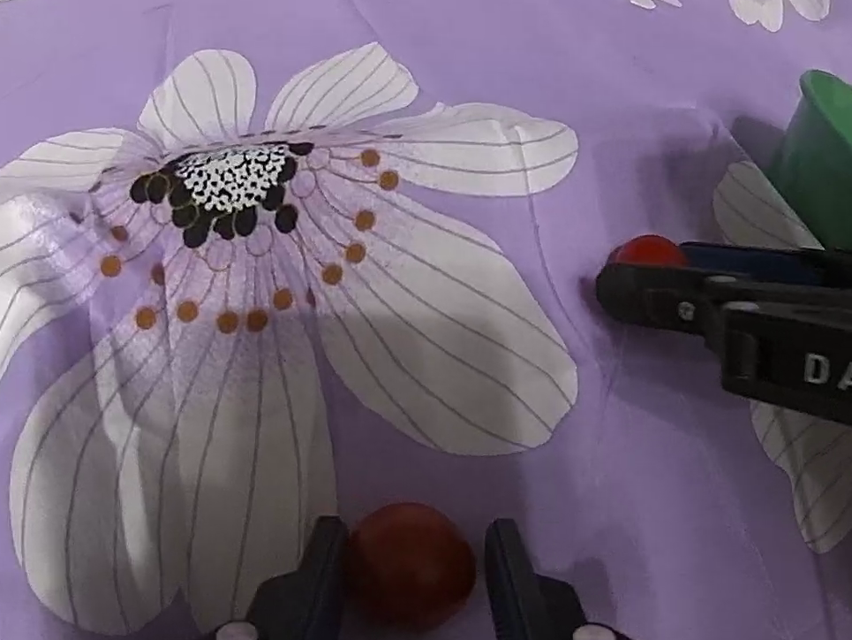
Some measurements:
(1) Edge to edge, how wide is the dark red tomato seen at [407, 560] (cm)? Answer in JSON.
Solution: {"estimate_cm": 2.7}
(2) How far into the scene is the purple cloth seen at [19, 429], counting from the camera (cm)? Answer in JSON.
Solution: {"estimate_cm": 9.2}
